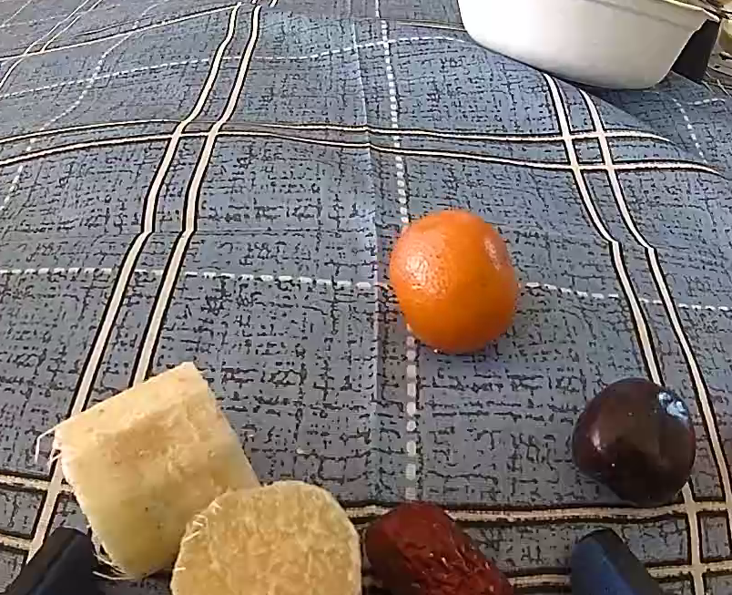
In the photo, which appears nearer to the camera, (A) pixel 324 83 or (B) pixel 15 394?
(B) pixel 15 394

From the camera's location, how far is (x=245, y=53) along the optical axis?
264 millimetres

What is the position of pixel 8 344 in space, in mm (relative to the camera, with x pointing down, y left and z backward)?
(11, 104, -139)

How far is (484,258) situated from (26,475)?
12.3 centimetres

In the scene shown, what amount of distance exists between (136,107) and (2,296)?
11.9cm

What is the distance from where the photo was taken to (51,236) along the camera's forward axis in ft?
0.561

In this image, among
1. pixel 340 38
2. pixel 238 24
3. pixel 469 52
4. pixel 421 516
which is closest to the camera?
pixel 421 516

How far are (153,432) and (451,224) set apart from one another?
3.28 inches

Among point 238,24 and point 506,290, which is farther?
point 238,24

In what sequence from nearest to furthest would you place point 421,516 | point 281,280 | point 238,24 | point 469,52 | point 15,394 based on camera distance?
point 421,516
point 15,394
point 281,280
point 469,52
point 238,24

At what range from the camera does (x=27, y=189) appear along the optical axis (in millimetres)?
191

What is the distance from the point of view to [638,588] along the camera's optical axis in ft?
0.264

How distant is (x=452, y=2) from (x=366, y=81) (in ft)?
0.512

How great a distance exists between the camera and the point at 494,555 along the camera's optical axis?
10.8cm

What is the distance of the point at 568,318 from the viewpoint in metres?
0.153

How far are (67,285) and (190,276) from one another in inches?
1.58

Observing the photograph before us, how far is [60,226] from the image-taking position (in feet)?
0.576

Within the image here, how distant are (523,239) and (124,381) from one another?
4.93 inches

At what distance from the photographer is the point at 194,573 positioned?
7.5 cm

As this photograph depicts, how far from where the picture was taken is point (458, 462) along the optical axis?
0.123 meters

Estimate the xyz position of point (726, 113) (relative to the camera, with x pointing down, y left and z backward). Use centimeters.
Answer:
(-10.6, -19.5, -24.7)

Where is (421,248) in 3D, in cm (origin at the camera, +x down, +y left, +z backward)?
(-1.2, -1.3, -13.1)

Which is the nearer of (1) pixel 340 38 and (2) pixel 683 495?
(2) pixel 683 495
